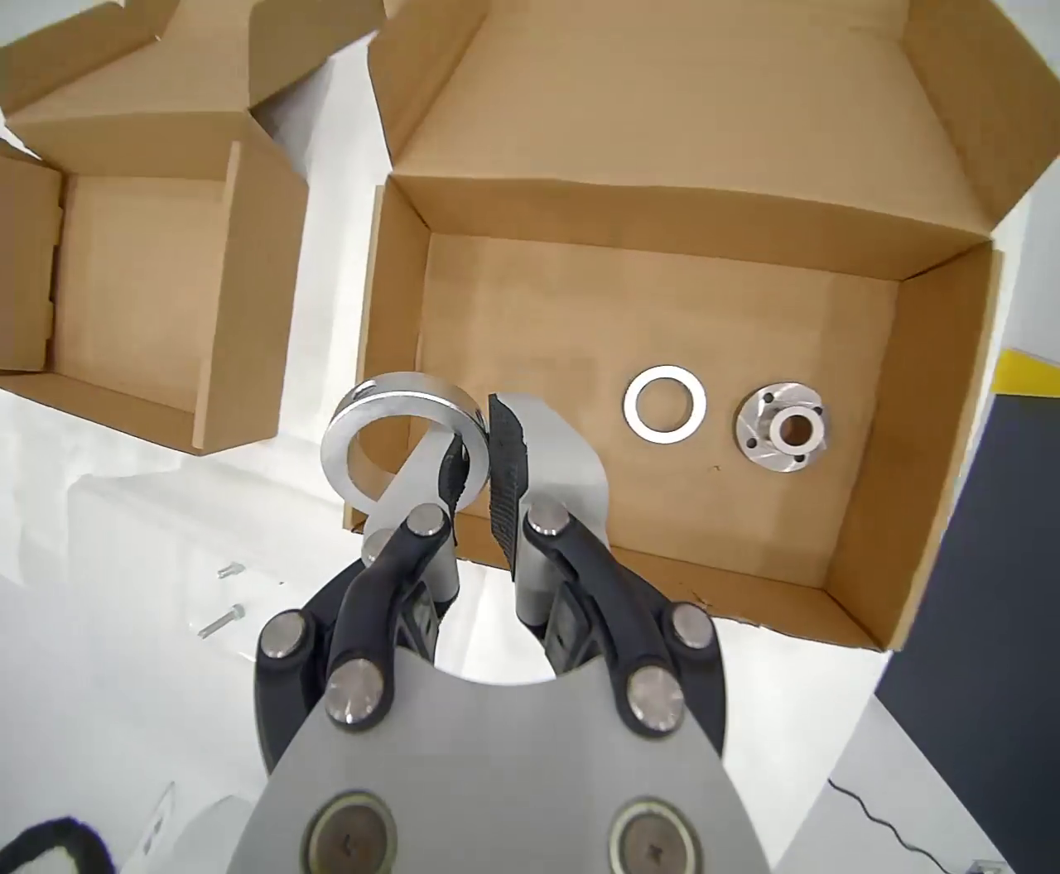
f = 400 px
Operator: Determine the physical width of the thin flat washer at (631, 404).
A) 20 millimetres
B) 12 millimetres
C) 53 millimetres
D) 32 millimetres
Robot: C
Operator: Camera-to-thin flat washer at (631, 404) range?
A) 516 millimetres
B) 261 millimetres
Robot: B
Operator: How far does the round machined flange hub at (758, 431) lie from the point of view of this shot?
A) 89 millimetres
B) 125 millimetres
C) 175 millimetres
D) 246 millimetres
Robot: D
